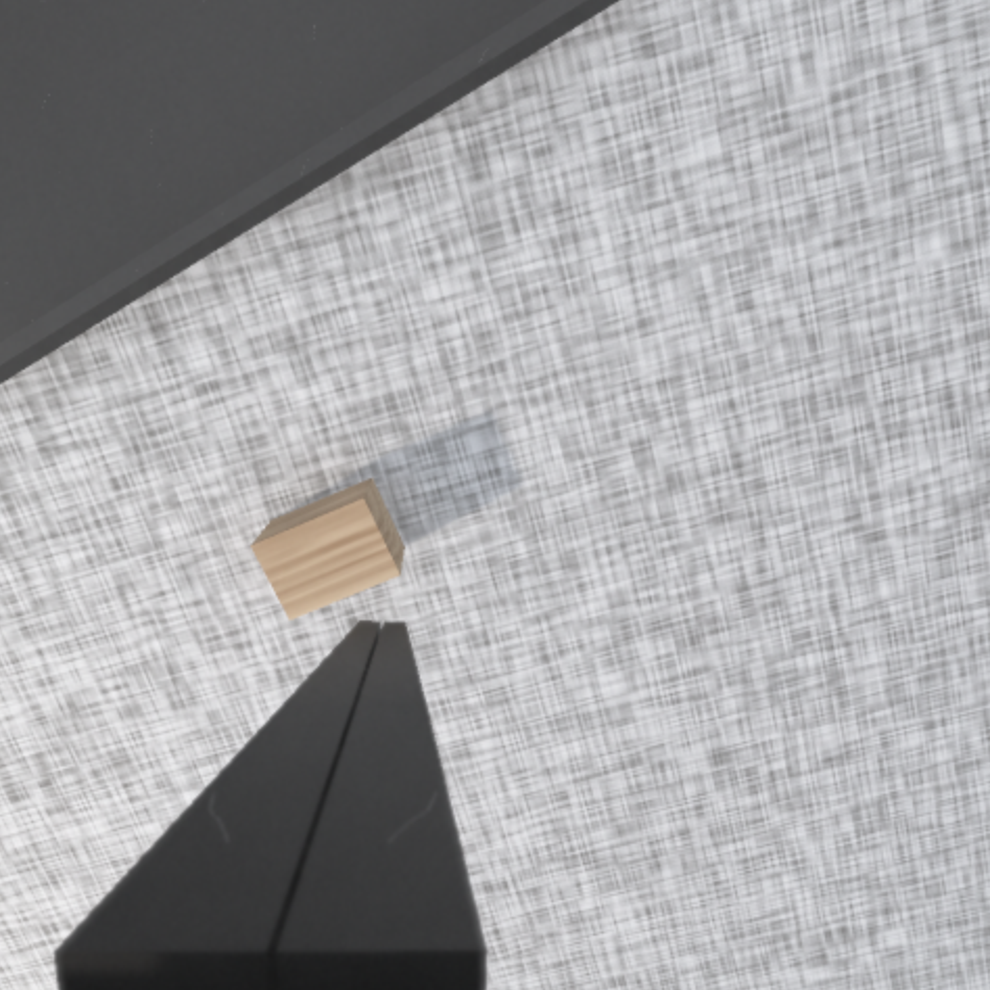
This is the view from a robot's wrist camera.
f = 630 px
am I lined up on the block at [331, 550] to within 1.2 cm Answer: No.
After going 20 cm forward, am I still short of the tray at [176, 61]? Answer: No.
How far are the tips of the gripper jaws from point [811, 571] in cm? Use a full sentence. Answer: Measured from the fingertips, point [811, 571] is 17.1 cm away.
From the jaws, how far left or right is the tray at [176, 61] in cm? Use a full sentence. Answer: The left/right displacement of the tray at [176, 61] relative to the tool tip is 6.5 cm to the left.
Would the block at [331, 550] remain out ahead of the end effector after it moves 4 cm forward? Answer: Yes.
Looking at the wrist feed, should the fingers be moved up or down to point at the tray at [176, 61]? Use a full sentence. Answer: In this camera frame, the fingers aim at the tray at [176, 61] once they move up.
